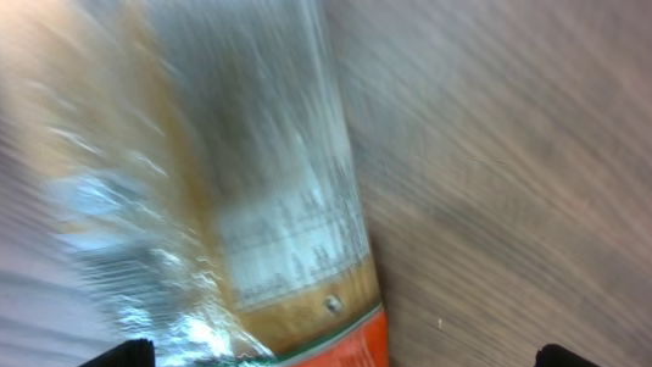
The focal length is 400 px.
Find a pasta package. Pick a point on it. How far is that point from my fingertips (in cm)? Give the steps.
Where the fingertips would meet: pixel (345, 363), depth ≈ 9.5 cm
Pasta package: pixel (172, 105), depth ≈ 12.2 cm
Ahead = object depth - fingertip depth = 12.2 - 9.5 = 2.7 cm
Right of the fingertips ≈ -5.4 cm
Down from the fingertips ≈ -7.0 cm
Total distance = √(ahead² + right² + down²) = √(2.7² + (-5.4)² + (-7.0)²) = 9.2 cm
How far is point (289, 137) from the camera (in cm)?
13.0
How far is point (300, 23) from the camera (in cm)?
12.0
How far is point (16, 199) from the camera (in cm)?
12.3
